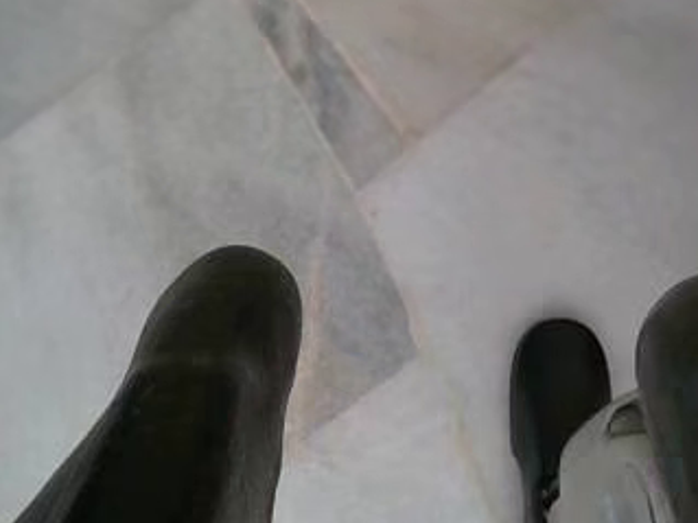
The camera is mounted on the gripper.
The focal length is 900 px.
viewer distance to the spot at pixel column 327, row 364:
661 millimeters
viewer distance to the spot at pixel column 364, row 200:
673 millimeters
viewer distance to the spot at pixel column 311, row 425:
657 millimeters
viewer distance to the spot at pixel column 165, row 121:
702 millimeters
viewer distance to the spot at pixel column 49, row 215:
707 millimeters
